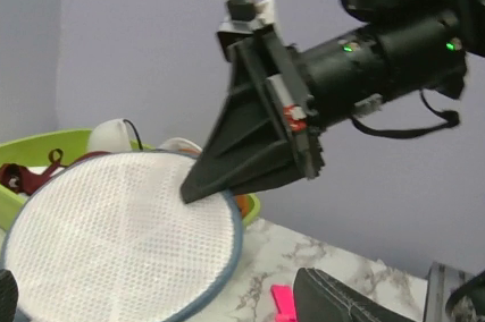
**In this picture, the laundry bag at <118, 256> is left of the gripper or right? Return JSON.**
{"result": "left"}

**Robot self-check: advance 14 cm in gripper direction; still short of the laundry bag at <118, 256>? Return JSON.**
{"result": false}

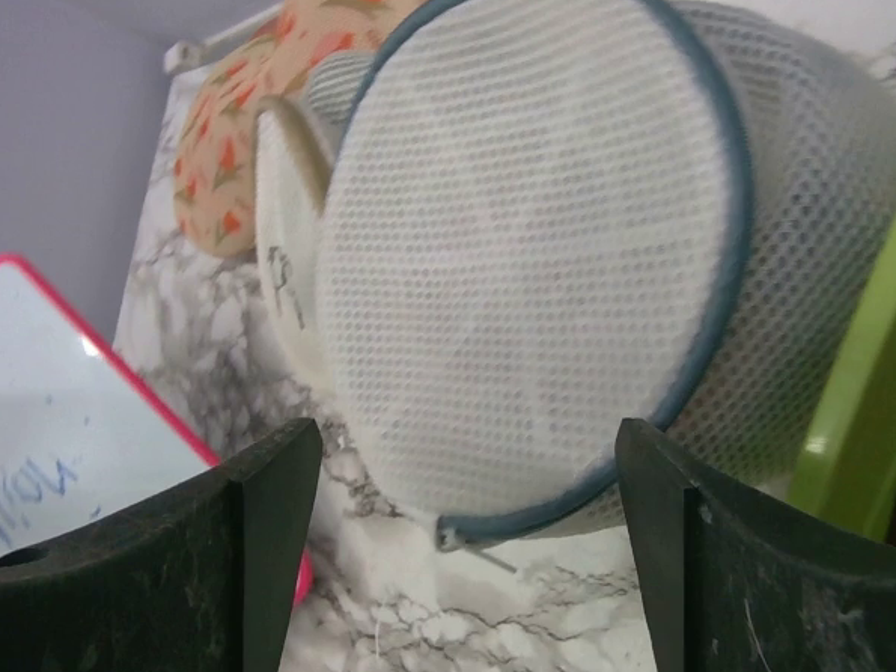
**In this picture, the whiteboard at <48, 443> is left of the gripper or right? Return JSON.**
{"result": "left"}

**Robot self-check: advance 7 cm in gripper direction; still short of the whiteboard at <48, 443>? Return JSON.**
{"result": true}

